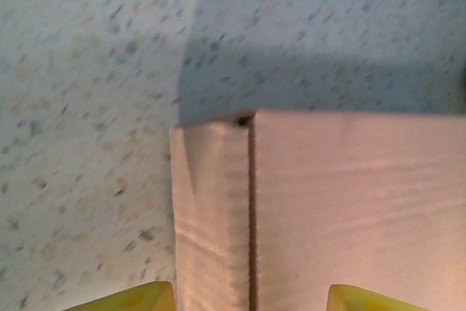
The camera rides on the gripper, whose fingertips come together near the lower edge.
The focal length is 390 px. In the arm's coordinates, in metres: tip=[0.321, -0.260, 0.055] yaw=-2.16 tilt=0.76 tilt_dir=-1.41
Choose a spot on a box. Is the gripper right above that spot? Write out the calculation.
Box: pixel (375, 214)
Going straight down, the gripper lands at: (240, 300)
Error right in the picture ≈ 0.049 m
Error up in the picture ≈ 0.020 m
Picture right, in the arm's axes = (cos(yaw), sin(yaw)) = (cos(-2.16), sin(-2.16)) = (-0.556, -0.831)
Picture up, in the arm's axes = (-sin(yaw), cos(yaw)) = (0.831, -0.556)
Move = error right * picture right + error up * picture up = 0.049 * (-0.556, -0.831) + 0.020 * (0.831, -0.556) = (-0.011, -0.052) m
Goal = tip + move = (0.321, -0.260) + (-0.011, -0.052) = (0.310, -0.312) m
Length of the move = sqrt((-0.011)^2 + (-0.052)^2) = 0.053 m
Lined up (within 0.02 m)? 0.053 >= 0.02, so no
